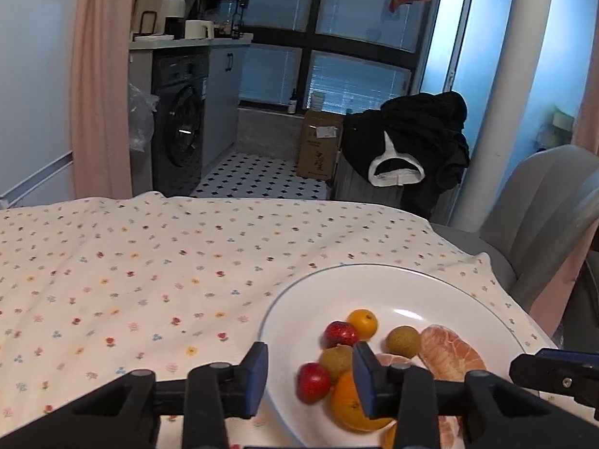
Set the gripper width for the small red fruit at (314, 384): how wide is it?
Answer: 21 millimeters
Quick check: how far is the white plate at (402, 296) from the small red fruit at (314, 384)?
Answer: 126 millimeters
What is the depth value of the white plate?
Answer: 302 millimeters
